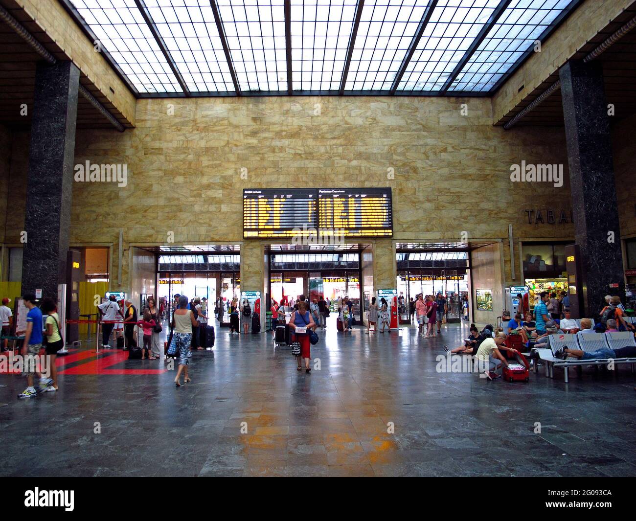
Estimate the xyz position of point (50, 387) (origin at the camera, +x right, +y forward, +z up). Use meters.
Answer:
(-4.69, 7.50, -2.22)

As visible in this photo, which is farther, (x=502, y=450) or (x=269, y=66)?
(x=269, y=66)

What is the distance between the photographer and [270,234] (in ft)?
65.7

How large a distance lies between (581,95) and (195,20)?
14.0 metres

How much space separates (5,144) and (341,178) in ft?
51.8

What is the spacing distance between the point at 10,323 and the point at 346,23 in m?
15.3

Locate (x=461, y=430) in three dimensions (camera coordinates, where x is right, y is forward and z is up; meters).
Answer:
(1.69, 5.05, -2.01)

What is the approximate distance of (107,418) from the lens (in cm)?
572

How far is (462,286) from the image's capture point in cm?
2688

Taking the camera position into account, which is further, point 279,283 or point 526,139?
point 279,283

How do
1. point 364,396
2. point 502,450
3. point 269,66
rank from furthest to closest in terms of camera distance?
point 269,66, point 364,396, point 502,450

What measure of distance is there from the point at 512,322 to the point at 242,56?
1478 centimetres

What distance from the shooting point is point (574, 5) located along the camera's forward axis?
14539 millimetres

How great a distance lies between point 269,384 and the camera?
7930 millimetres

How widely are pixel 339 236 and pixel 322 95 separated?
6.99 metres

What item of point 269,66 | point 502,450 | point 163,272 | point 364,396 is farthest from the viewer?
point 163,272

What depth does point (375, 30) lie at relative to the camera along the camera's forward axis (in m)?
16.6

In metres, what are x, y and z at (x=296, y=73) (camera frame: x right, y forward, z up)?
(-0.98, 19.33, 8.48)

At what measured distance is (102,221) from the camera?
782 inches

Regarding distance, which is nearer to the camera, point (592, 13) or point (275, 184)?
point (592, 13)

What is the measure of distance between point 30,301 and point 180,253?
16253 millimetres

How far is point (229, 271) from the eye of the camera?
25.5 meters

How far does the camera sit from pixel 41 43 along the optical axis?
13531 millimetres
